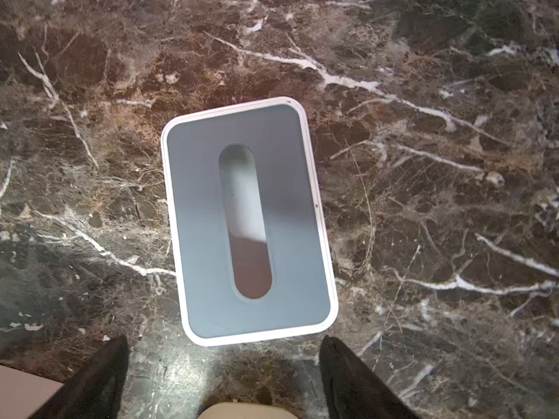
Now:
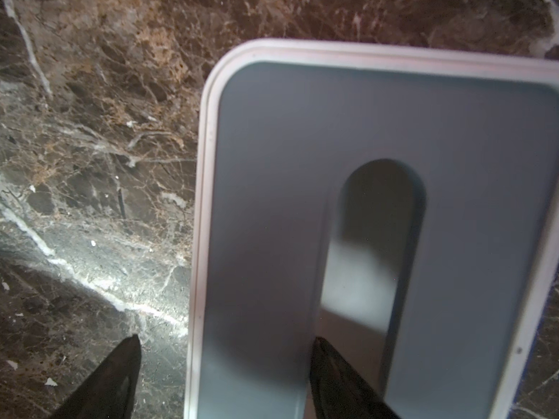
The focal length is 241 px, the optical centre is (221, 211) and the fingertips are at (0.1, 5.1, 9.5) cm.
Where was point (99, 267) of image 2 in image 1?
[129, 251]
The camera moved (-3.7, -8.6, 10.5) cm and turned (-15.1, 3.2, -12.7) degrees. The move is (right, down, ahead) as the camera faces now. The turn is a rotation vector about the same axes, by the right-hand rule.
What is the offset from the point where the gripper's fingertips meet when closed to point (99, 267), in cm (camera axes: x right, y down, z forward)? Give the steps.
Same point in image 1: (129, 251)
Lens distortion: small
With the camera's turn undone = (129, 251) rotated by (15.1, -3.2, 12.7) degrees = (113, 164)
Parallax in y = 164 - 267 = -103 px
Pixels from centre = 164 - 211 = -47 px
Depth = (focal length × move down - pixels from centre × move ahead) / parallax = (241 × (-8.6) - (-47) × 10.5) / (-103) = (-2072.6 - (-493.5)) / (-103) = -1579.1 / (-103) = 15.3 cm
Right of the camera ≈ -7.8 cm
Down from the camera ≈ 3.3 cm
From the fingertips = (right, down, depth) - fingertips = (-7.8, 3.3, 15.3) - (0.1, 5.1, 9.5) = (-7.9, -1.8, 5.8) cm
Between the fingers? no
